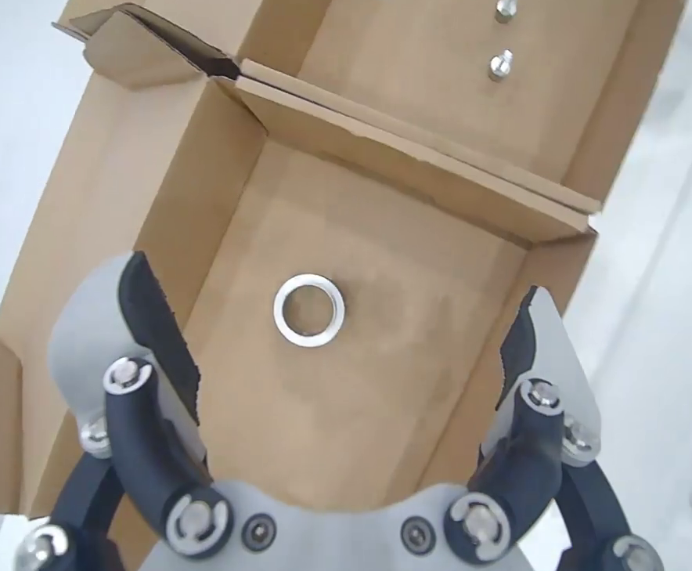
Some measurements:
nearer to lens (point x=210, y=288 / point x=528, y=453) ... Point x=528, y=453
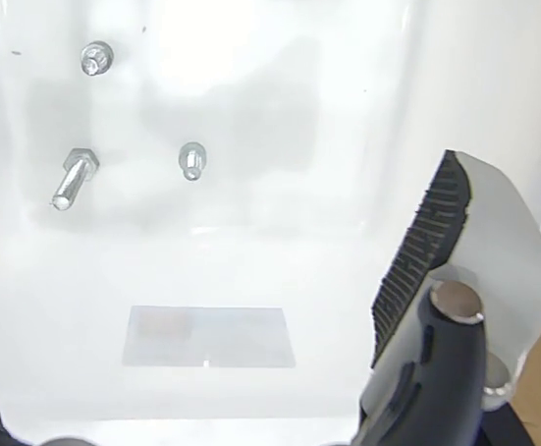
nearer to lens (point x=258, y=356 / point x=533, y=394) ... Point x=258, y=356
